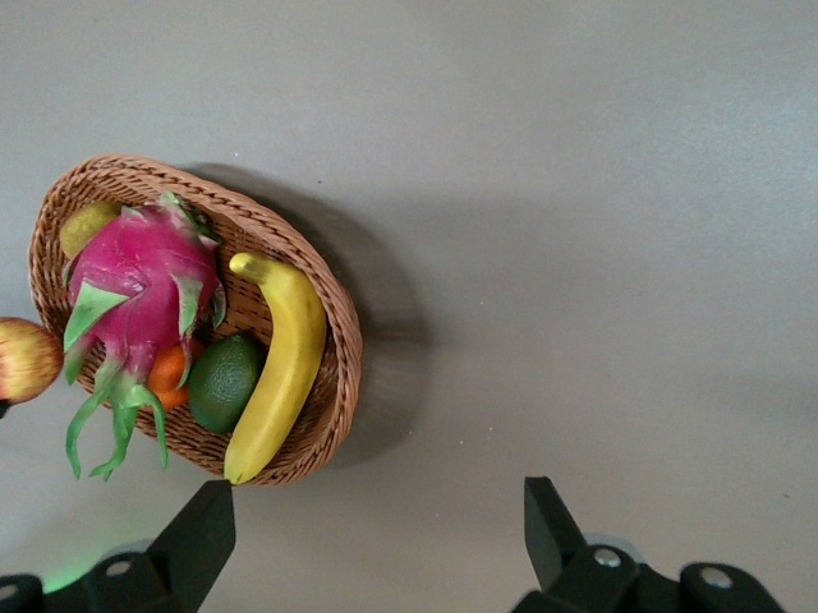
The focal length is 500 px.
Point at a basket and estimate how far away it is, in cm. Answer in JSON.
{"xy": [129, 179], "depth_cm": 40.4}
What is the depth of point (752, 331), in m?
0.324
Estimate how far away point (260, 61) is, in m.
0.401
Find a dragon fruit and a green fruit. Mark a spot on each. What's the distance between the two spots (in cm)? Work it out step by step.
Dragon fruit: pixel (143, 280), depth ≈ 36.9 cm
Green fruit: pixel (225, 373), depth ≈ 40.4 cm
Gap across the image ≈ 8.9 cm
Depth gap = 40.4 - 36.9 = 3.5 cm
Total distance = √(gap across the image² + depth gap²) = √(8.9² + 3.5²) = 9.6 cm
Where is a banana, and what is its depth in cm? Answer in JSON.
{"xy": [297, 309], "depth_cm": 37.3}
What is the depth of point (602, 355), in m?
0.361
